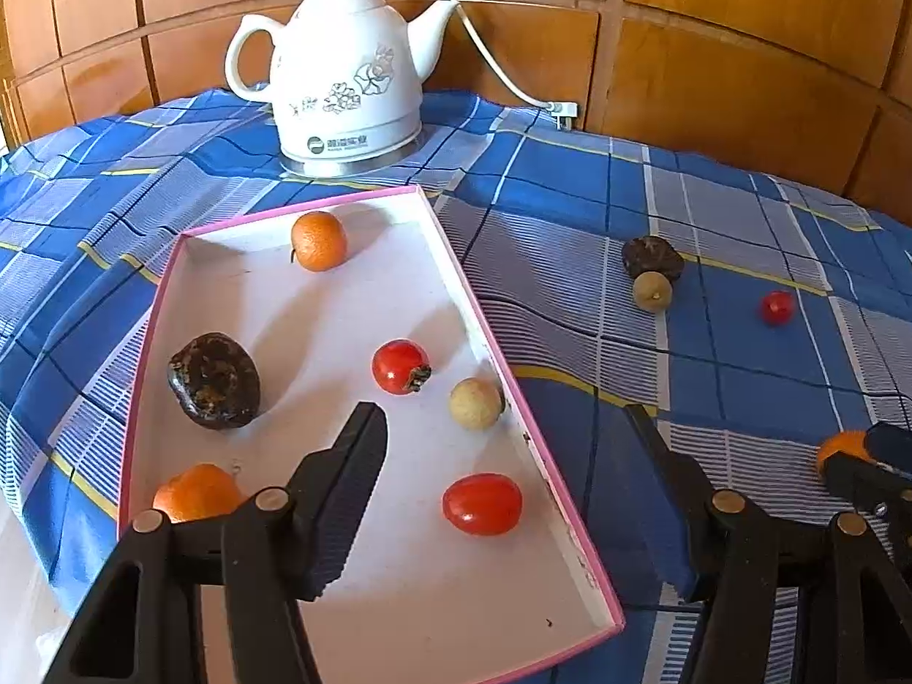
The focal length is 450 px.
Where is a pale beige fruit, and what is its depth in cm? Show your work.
Pixel: (475, 401)
Edge pixels: (449, 403), (502, 403)
Apparent size = 502 - 449 = 53 px
True size: about 2.4 cm
Depth = focal length * true size / apparent size = 450 * 2.4 / 53 = 20.4 cm
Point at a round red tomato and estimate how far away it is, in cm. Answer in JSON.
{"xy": [483, 503], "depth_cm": 15.8}
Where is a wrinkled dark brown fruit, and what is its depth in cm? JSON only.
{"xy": [215, 384], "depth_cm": 18.0}
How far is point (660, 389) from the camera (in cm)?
23.7
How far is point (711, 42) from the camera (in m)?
0.420
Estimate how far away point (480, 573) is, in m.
0.155
